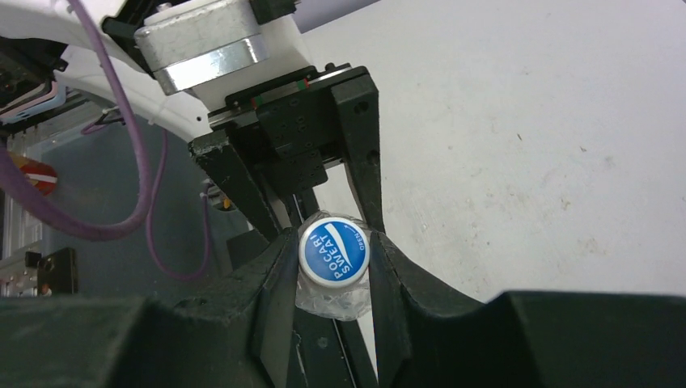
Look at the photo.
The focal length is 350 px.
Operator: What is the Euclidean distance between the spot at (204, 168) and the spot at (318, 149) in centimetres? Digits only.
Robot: 7.3
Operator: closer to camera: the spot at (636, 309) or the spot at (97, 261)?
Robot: spot at (636, 309)
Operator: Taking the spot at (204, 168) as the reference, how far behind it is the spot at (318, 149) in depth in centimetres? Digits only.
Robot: 4.6
